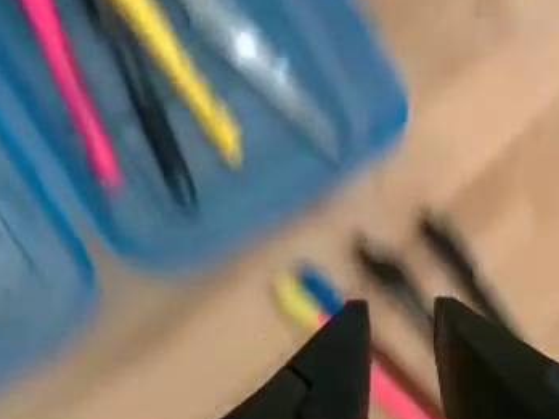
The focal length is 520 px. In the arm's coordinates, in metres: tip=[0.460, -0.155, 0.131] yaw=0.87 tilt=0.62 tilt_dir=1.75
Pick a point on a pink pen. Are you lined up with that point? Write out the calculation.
Pink pen: at (55, 60)
Going straight down, the gripper lands at: (245, 300)
Error right in the image ≈ -0.079 m
Error up in the image ≈ 0.094 m
Image right, in the arm's axes = (cos(yaw), sin(yaw)) = (cos(0.87), sin(0.87)) = (0.645, 0.764)
Image up, in the arm's axes = (-sin(yaw), cos(yaw)) = (-0.764, 0.645)
Move = error right × image right + error up × image up = -0.079 × (0.645, 0.764) + 0.094 × (-0.764, 0.645) = (-0.123, 0.000) m
New position = tip + move = (0.460, -0.155) + (-0.123, 0.000) = (0.337, -0.155) m
Length of the move = √((-0.123)² + 0.000²) = 0.123 m
Lined up (within 0.02 m)? 0.123 ≥ 0.02, so no
